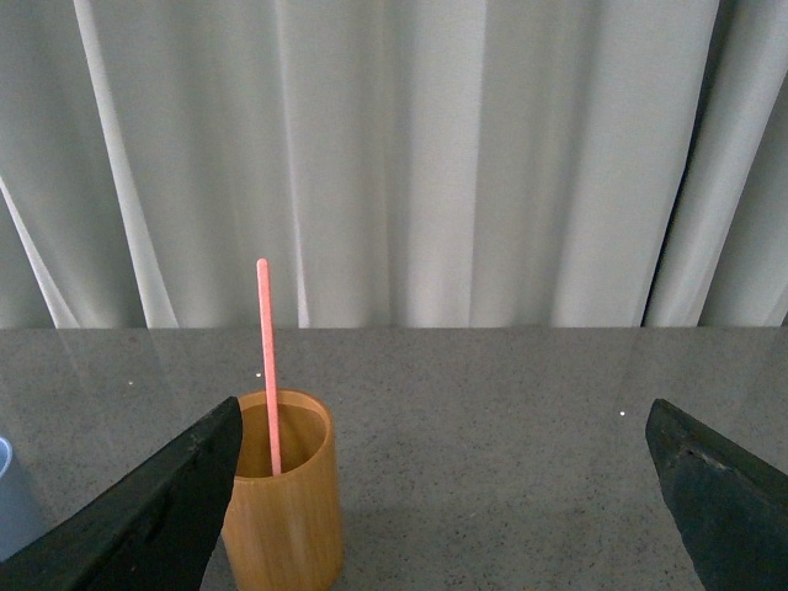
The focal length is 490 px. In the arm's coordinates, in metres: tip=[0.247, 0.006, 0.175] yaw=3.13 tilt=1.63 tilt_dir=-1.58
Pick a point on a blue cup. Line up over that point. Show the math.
Blue cup: pixel (20, 514)
Going straight down, the gripper lands: below the image
Gap right in the image ≈ -0.265 m
Gap up in the image ≈ 0.146 m
Image right, in the arm's axes = (cos(yaw), sin(yaw)) = (cos(3.13), sin(3.13)) = (-1.000, 0.012)
Image up, in the arm's axes = (-sin(yaw), cos(yaw)) = (-0.012, -1.000)
Move = gap right · image right + gap up · image up = -0.265 · (-1.000, 0.012) + 0.146 · (-0.012, -1.000) = (0.263, -0.149) m
New position = tip + move = (0.247, 0.006) + (0.263, -0.149) = (0.510, -0.143) m
Distance to move = √(0.263² + (-0.149)²) = 0.302 m
Lined up to begin with (within 0.02 m)? 0.302 ≥ 0.02, so no
